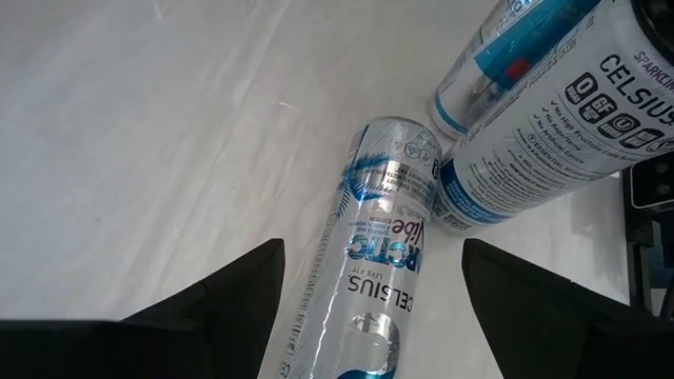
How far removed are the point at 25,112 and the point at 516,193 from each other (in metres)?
0.286

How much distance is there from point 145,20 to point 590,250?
37.2 cm

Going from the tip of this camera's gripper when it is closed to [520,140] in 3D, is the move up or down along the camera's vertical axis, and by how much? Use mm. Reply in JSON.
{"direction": "up", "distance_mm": 41}

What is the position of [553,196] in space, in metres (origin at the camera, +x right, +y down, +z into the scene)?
(0.101, 0.002, 0.159)

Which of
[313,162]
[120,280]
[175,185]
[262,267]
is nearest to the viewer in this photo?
[262,267]

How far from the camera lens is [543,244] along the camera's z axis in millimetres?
248

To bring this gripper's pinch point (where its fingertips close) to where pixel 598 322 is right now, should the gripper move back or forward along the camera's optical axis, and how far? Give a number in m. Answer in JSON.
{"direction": "back", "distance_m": 0.052}

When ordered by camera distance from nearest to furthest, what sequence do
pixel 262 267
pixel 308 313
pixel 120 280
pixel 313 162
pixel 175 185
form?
pixel 262 267
pixel 308 313
pixel 120 280
pixel 175 185
pixel 313 162

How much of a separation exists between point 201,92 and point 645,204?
33.3 centimetres

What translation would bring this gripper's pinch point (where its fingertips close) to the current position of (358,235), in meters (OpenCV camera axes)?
(-0.001, 0.001, 0.055)

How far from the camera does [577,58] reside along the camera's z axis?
0.384 feet

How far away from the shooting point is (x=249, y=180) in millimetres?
220

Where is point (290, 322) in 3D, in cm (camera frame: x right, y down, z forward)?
(-2.9, 7.5, 19.5)

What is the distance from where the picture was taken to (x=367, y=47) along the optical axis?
0.920ft

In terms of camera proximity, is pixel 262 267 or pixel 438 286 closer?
pixel 262 267

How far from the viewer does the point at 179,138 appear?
221mm

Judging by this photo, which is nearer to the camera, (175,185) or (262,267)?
(262,267)

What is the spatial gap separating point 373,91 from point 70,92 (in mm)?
206

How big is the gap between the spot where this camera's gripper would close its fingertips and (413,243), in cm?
6.4

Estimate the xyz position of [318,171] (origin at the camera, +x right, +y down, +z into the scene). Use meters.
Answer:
(-0.015, -0.015, 0.232)

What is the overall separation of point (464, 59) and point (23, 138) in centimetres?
27.7

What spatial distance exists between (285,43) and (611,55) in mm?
217

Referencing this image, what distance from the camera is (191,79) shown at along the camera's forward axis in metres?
0.238

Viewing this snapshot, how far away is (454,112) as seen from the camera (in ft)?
0.802

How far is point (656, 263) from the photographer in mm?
247

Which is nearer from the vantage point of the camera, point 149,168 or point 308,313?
point 308,313

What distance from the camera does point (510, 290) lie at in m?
0.080
